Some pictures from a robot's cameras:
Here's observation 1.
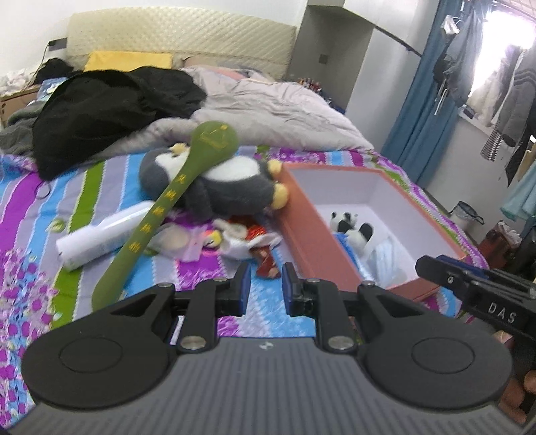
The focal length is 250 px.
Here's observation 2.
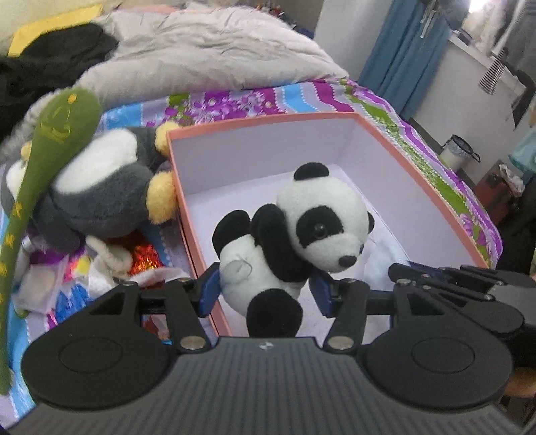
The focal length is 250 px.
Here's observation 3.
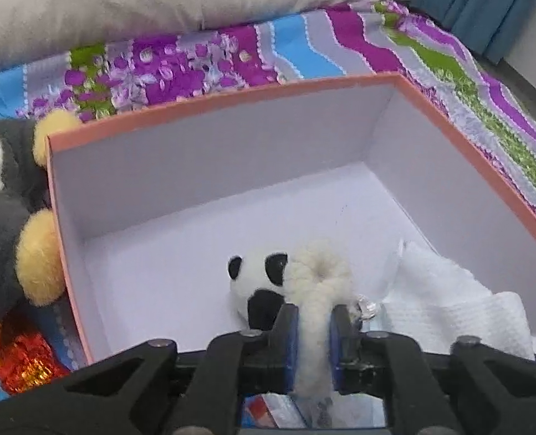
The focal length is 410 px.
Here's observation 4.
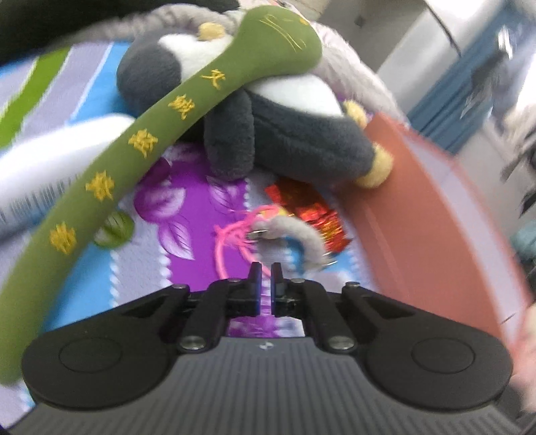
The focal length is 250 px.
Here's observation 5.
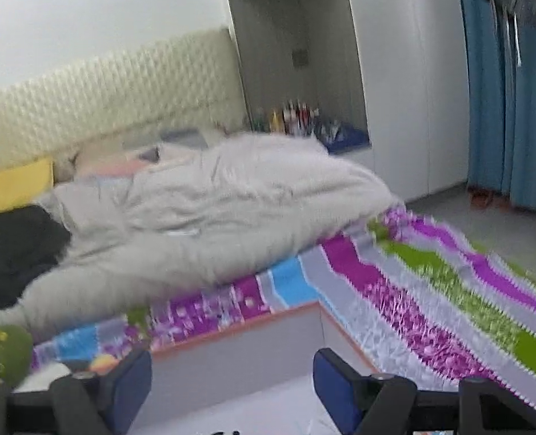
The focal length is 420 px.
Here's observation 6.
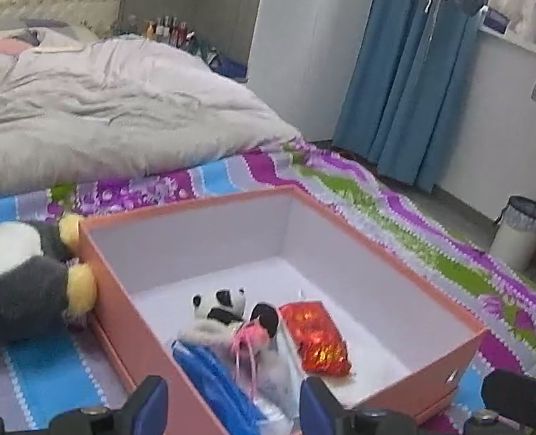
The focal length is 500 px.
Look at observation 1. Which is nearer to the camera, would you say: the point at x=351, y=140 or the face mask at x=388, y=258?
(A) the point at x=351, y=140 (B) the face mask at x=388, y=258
(B) the face mask at x=388, y=258

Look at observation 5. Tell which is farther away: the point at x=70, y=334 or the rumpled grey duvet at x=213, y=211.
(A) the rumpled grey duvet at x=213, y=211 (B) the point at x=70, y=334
(A) the rumpled grey duvet at x=213, y=211

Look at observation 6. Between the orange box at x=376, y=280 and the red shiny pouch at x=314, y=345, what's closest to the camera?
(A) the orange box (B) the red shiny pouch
(B) the red shiny pouch

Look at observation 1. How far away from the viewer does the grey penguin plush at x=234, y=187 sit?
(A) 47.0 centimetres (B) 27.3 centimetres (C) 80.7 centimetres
(A) 47.0 centimetres

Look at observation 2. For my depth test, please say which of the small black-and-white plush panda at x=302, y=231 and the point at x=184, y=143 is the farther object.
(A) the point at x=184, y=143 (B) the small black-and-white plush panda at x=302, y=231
(A) the point at x=184, y=143

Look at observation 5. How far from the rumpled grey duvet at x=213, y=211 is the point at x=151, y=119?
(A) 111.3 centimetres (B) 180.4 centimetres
(A) 111.3 centimetres

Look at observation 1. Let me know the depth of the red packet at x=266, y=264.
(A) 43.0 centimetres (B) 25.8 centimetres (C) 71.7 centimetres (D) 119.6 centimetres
(A) 43.0 centimetres

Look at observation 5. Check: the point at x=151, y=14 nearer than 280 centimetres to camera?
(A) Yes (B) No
(A) Yes

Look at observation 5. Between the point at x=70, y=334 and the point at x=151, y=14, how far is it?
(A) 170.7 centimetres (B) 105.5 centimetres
(A) 170.7 centimetres

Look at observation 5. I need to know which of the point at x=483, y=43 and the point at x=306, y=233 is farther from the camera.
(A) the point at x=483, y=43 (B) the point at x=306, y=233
(A) the point at x=483, y=43

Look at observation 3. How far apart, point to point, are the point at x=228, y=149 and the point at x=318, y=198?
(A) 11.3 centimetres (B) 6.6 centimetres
(A) 11.3 centimetres

